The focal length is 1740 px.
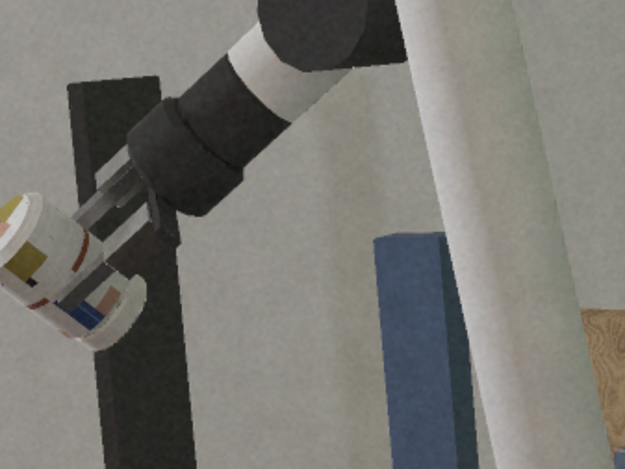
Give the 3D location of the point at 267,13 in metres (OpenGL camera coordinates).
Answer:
(-0.025, 0.124, -0.982)

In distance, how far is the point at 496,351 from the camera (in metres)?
0.87

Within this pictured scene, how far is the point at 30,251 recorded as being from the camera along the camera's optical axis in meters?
1.02

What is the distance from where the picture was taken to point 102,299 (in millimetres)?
1046

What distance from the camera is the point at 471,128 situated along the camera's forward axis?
33.93 inches

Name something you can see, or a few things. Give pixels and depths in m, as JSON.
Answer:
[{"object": "jar", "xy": [47, 264], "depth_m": 1.025}]

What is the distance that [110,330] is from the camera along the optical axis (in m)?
1.06

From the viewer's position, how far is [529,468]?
0.87 m

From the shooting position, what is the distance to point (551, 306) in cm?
86.5

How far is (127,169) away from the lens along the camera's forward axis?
106.8 cm
